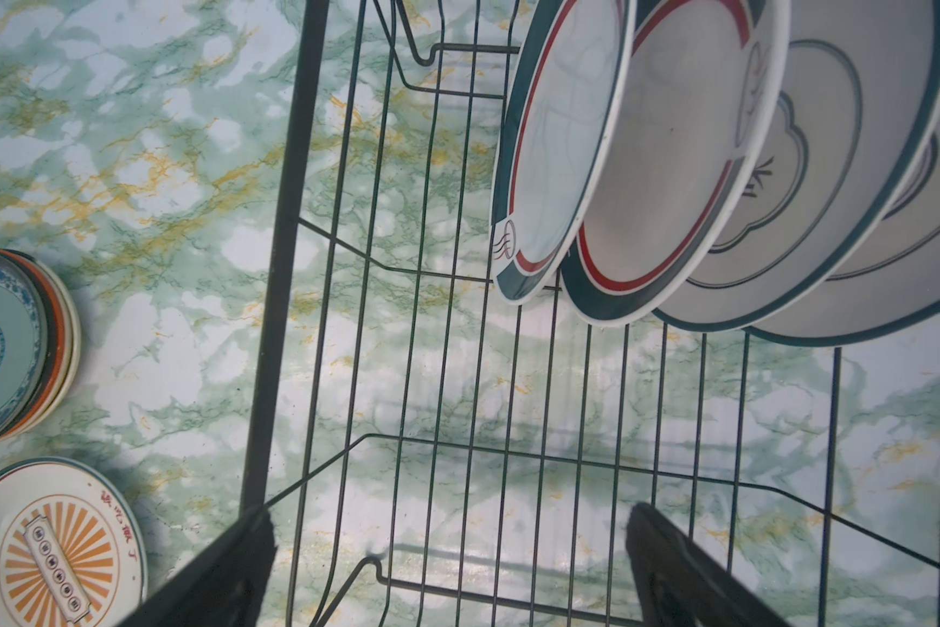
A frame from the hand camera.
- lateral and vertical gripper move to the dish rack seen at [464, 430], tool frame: Right by 2 cm, down by 11 cm.
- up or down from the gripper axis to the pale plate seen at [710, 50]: Up.
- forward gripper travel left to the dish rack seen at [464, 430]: 16 cm.
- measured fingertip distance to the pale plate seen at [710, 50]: 20 cm.
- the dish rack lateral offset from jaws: Right by 2 cm.
